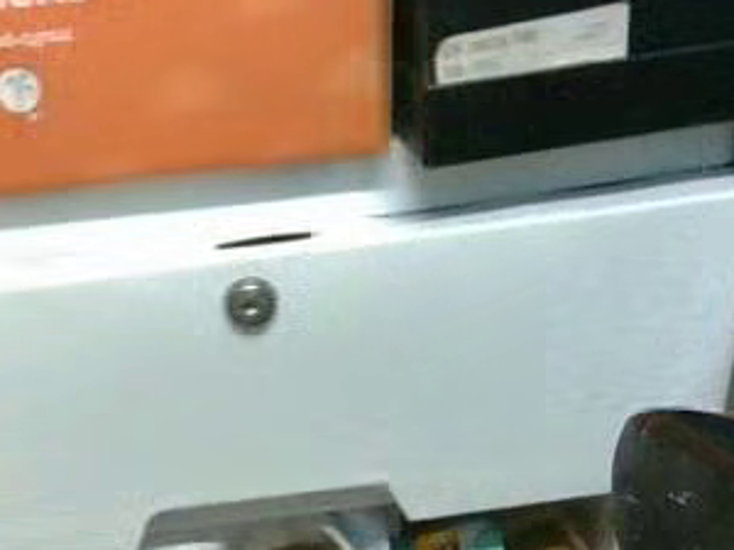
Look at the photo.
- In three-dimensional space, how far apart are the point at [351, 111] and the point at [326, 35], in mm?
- Best guess: 31 mm.
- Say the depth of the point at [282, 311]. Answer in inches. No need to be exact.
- Maybe 16 in.
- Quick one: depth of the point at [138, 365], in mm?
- Estimated at 414 mm.
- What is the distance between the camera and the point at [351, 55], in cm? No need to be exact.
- 39 cm, roughly.
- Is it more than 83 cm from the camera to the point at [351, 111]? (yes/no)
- No.
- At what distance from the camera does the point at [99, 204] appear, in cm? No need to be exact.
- The point at [99, 204] sits about 40 cm away.
